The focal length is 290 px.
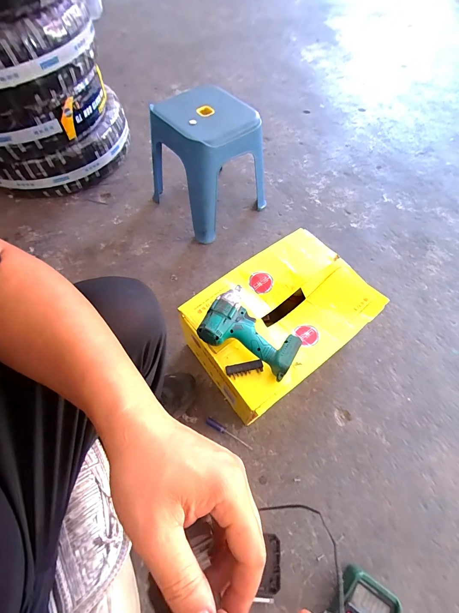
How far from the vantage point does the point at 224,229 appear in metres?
0.992

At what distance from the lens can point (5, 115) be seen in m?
0.878

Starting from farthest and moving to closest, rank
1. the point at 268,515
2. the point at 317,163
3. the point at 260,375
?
the point at 317,163 > the point at 268,515 > the point at 260,375

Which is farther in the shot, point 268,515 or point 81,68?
point 81,68

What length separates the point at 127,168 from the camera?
45.61 inches

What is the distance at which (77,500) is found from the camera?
0.437m

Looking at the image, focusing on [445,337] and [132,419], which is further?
[445,337]

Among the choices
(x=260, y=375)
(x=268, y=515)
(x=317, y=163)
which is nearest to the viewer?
(x=260, y=375)

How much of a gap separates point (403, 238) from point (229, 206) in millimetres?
624

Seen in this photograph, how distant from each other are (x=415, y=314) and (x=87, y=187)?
1248mm

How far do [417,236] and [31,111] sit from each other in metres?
1.313

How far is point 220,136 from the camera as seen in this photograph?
30.96 inches

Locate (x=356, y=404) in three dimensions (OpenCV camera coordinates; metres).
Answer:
(0.325, 0.250, 0.745)

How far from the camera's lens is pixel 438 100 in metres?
1.425

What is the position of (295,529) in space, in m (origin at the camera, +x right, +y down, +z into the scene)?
(0.140, 0.475, 0.619)

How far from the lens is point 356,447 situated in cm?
70.0

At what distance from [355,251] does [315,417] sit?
575mm

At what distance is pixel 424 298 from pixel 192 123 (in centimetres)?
85.7

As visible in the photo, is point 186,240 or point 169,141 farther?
point 186,240

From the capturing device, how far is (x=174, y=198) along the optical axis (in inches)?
44.06

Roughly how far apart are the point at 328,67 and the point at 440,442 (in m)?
1.836

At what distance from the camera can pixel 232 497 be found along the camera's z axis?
18.3 cm

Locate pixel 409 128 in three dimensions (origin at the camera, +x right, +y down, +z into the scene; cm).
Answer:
(82.1, -80.9, 132.1)
